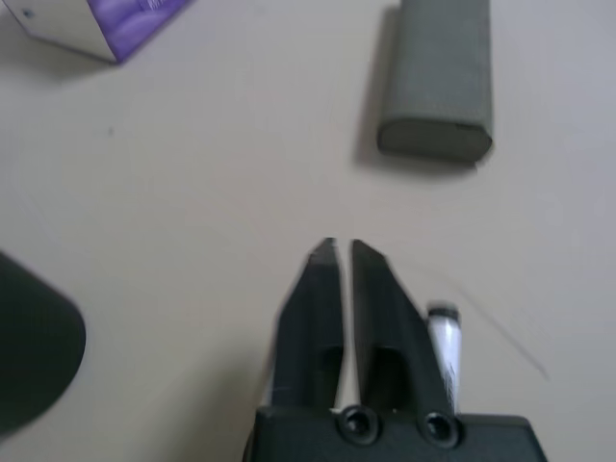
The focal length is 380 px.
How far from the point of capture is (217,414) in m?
0.17

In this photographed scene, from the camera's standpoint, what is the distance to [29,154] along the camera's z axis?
244 millimetres

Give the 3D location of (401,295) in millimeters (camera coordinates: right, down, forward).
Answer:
(24, 16, 97)

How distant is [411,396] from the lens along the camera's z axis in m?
0.07

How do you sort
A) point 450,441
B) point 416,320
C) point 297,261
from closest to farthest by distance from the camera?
point 450,441
point 416,320
point 297,261

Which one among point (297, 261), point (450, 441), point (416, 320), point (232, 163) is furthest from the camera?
point (232, 163)

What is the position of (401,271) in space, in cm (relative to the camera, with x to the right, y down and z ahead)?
(4.9, 2.0, 19.7)

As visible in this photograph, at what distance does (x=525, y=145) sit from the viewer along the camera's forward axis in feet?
0.77

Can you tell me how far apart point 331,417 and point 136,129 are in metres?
0.24

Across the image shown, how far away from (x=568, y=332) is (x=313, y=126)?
181 mm

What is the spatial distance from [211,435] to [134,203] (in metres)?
0.13

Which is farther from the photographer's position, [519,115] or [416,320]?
[519,115]

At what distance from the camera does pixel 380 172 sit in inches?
8.97

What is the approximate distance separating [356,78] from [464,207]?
0.12 m

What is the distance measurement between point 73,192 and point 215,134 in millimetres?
92

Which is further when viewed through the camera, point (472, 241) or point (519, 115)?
point (519, 115)

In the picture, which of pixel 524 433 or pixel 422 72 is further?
pixel 422 72

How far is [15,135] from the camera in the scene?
0.25 meters

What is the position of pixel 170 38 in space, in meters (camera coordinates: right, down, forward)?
(-0.107, -0.155, 0.299)

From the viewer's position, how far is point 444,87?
0.22 meters

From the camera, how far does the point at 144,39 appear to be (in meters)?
0.29

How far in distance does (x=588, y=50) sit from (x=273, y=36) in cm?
23.6

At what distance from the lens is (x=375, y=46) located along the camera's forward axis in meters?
0.29
